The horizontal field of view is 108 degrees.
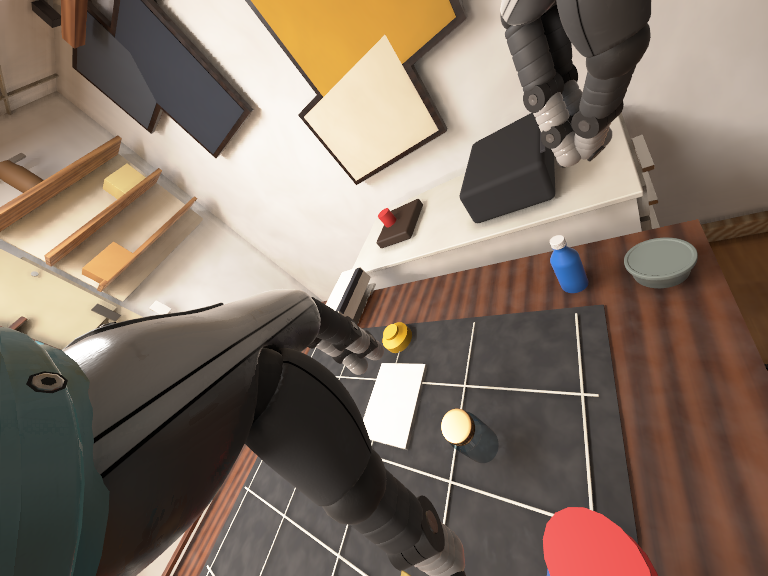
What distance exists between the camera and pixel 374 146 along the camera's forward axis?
1.414 meters

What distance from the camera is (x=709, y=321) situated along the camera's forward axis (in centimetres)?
48.9

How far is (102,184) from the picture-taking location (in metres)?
1.916

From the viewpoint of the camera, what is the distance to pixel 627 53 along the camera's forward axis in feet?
0.395

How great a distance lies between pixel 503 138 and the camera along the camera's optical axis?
3.449ft

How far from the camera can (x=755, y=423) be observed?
1.293 ft

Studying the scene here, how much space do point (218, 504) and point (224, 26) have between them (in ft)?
6.459

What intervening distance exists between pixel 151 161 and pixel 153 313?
116.8 cm

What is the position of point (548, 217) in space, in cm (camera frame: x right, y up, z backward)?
(51.6, 22.1, -87.8)

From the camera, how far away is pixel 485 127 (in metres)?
1.259

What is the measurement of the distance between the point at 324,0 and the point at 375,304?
1138 millimetres

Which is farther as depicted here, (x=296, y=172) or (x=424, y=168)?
(x=296, y=172)

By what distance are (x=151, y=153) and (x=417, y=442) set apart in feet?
8.752

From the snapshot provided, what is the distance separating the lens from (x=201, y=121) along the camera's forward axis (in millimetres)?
1616

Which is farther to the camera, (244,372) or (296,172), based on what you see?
(296,172)

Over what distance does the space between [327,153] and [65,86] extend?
183.0cm

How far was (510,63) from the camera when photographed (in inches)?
41.69

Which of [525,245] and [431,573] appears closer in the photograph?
[431,573]

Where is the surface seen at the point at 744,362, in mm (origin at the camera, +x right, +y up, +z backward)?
(560, -116, -435)

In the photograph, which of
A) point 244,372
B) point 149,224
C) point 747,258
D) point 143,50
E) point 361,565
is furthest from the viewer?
point 149,224

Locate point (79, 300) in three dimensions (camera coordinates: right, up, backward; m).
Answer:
(-1.883, -0.077, -1.731)

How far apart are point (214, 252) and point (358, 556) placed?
2.470 metres

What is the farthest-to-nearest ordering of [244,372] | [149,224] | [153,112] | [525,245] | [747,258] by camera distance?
1. [149,224]
2. [153,112]
3. [747,258]
4. [525,245]
5. [244,372]
